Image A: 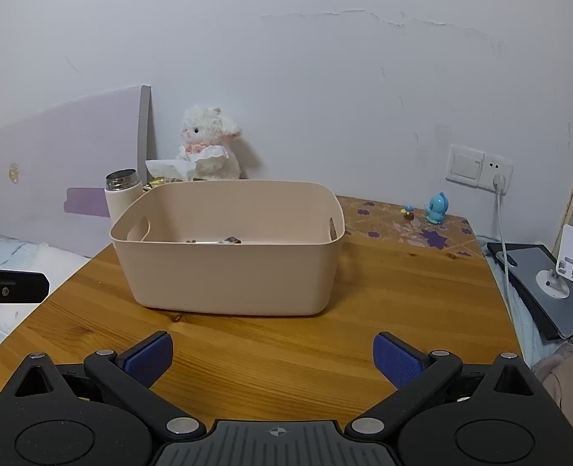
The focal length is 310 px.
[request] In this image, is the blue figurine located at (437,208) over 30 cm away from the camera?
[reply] Yes
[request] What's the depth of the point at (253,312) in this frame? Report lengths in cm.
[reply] 36.7 cm
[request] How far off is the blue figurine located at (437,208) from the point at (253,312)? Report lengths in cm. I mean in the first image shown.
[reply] 46.5 cm
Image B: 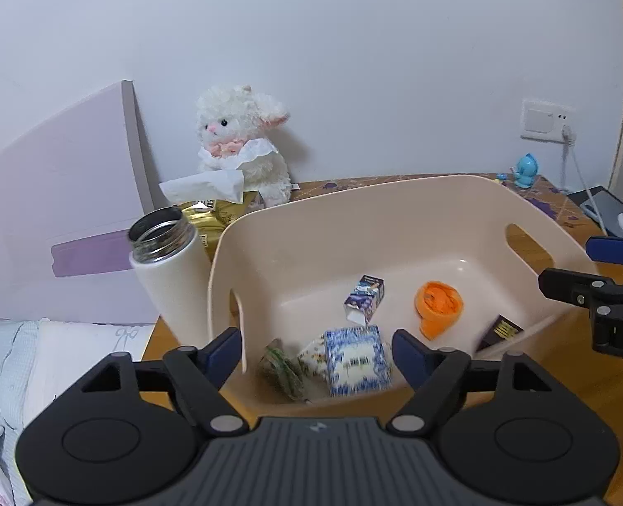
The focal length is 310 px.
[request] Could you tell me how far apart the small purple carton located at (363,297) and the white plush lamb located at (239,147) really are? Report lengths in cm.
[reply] 28.9 cm
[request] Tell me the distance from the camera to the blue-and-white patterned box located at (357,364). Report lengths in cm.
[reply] 22.1 cm
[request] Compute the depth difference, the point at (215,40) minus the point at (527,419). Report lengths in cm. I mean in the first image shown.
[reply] 59.1 cm
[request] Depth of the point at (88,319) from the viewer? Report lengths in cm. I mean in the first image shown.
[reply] 35.9 cm
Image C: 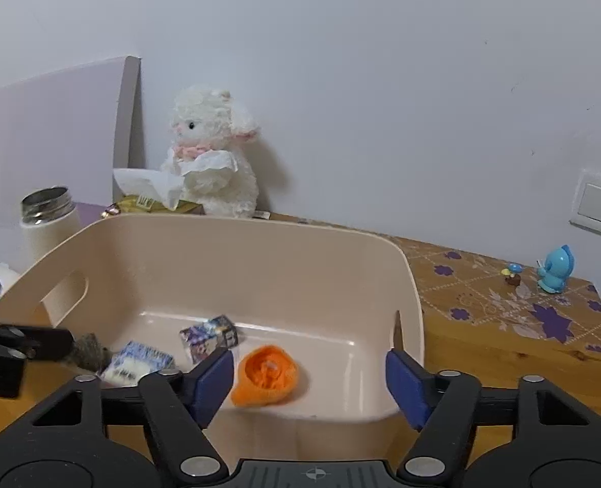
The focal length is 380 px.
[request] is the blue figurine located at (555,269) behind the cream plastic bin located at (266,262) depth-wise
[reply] Yes
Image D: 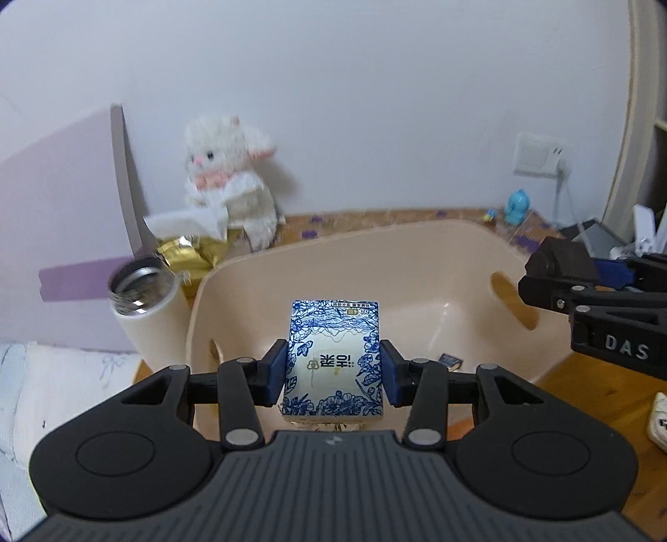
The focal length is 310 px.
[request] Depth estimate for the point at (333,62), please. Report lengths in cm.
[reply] 42.0 cm
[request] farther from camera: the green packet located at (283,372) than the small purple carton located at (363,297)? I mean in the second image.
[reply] No
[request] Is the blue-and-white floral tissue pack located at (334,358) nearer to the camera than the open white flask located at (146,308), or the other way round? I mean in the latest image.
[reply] The blue-and-white floral tissue pack
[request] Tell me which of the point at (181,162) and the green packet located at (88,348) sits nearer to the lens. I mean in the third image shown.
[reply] The green packet located at (88,348)
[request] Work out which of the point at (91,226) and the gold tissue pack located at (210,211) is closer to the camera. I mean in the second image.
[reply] The gold tissue pack located at (210,211)
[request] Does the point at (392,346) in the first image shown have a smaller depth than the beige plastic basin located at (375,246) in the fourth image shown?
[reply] Yes
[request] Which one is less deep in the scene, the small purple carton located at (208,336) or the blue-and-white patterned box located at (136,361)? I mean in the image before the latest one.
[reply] The blue-and-white patterned box
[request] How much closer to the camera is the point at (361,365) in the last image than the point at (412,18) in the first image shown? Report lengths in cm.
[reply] 38.1 cm
